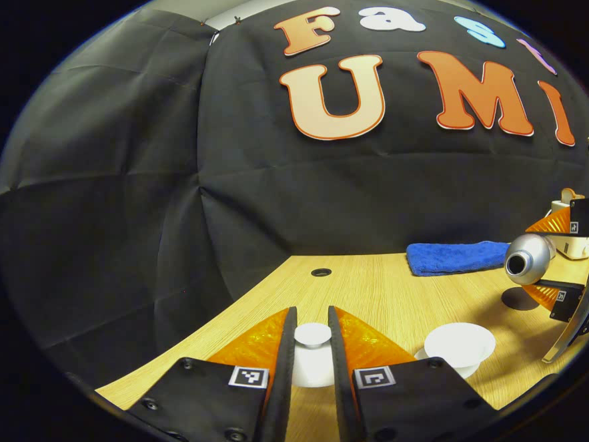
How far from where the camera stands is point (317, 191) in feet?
1.998

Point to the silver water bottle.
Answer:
(529, 259)

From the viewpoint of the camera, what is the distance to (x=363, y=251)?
628mm

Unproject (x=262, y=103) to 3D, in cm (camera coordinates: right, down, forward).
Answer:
(-10.7, -41.8, 57.1)

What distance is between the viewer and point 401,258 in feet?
1.880

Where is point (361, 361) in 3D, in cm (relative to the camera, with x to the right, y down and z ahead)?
(2.9, 7.3, 7.4)

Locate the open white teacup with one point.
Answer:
(459,344)

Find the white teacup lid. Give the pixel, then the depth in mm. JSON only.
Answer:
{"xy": [312, 344], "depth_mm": 97}

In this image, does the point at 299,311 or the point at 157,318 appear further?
the point at 157,318

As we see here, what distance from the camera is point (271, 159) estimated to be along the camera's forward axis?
616 mm

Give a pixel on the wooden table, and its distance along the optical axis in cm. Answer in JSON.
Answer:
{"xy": [374, 292], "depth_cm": 42.1}

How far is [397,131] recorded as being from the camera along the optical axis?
0.482 meters

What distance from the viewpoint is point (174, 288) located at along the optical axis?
0.530 m

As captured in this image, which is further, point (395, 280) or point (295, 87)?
point (295, 87)

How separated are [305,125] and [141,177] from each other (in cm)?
48.9

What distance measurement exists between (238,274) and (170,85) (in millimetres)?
797

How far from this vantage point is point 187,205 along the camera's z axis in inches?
23.70

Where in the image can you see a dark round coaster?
(517, 300)

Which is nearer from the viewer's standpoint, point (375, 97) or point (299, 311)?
point (299, 311)

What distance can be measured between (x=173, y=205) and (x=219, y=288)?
0.367m

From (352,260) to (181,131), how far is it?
0.713 meters

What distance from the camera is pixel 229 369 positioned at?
0.063 meters

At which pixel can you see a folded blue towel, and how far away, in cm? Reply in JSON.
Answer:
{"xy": [455, 257], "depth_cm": 44.1}
